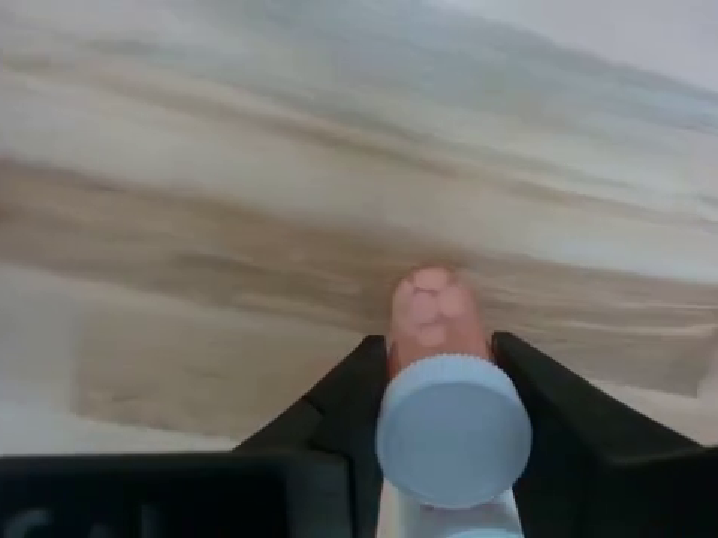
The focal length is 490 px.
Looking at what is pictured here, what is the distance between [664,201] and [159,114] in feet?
0.455

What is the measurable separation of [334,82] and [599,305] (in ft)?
0.328

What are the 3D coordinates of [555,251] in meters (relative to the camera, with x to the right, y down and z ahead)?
(0.057, -0.005, 0.137)

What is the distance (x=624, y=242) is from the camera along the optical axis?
0.448ft

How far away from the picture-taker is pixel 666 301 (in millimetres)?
143

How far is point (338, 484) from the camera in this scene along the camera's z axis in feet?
0.192

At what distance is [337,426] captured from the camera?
0.216 ft

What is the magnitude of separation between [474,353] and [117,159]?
10.0 cm

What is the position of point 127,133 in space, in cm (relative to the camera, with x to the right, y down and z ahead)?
(-5.7, -3.4, 12.4)

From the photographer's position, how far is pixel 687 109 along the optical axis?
0.125 meters

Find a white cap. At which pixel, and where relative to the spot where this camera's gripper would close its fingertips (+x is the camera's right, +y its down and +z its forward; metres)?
(453, 431), offset (-0.002, 0.006, -0.033)

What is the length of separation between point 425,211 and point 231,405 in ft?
0.269

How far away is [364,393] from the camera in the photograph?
76mm

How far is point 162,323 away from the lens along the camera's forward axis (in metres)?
0.140

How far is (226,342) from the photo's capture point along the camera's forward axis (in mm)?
142
